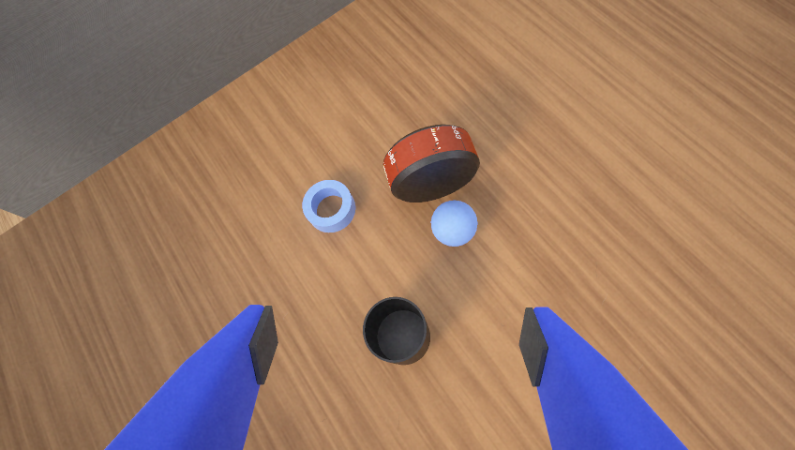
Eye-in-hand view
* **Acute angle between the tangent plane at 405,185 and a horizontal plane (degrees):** 89°
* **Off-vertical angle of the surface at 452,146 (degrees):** 64°
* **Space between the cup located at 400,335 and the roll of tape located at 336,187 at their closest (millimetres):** 99 mm
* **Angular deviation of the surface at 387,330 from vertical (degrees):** 90°
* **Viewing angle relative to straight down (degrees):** 21°
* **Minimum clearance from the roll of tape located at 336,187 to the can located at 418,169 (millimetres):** 43 mm
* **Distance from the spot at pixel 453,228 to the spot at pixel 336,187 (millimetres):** 129 mm
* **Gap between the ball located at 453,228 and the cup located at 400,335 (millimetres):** 66 mm
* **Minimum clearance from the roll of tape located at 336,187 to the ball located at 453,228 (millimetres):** 81 mm
